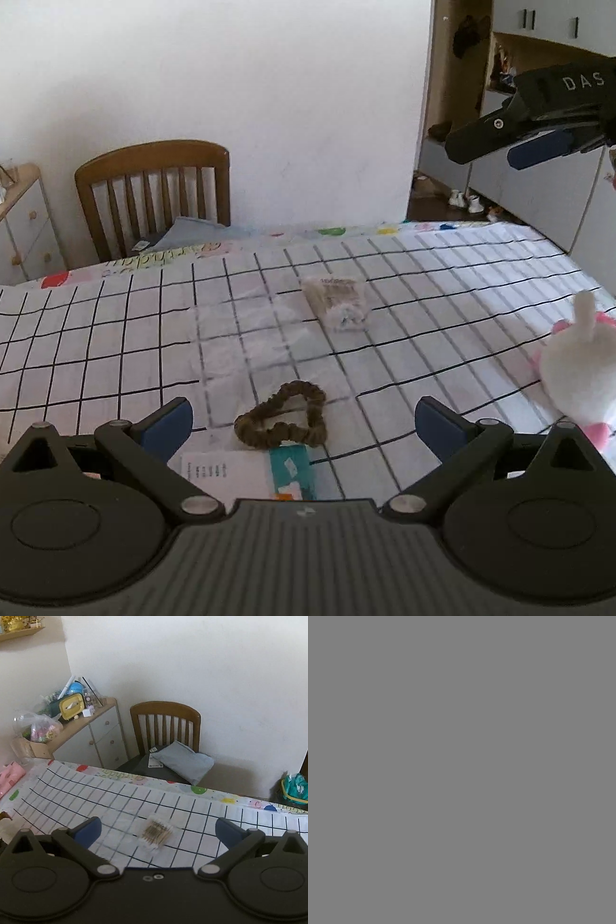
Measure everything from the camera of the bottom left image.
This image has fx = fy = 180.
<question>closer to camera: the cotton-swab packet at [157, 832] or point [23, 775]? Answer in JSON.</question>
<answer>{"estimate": "cotton-swab packet at [157, 832]"}</answer>
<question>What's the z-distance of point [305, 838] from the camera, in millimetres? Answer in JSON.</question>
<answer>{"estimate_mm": 255}</answer>
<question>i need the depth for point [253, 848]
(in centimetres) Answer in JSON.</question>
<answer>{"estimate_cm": 7}</answer>
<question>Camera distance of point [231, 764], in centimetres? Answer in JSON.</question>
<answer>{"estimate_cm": 108}</answer>
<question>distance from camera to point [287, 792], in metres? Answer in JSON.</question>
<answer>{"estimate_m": 0.89}</answer>
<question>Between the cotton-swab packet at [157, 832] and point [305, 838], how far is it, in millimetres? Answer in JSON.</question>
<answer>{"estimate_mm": 331}</answer>
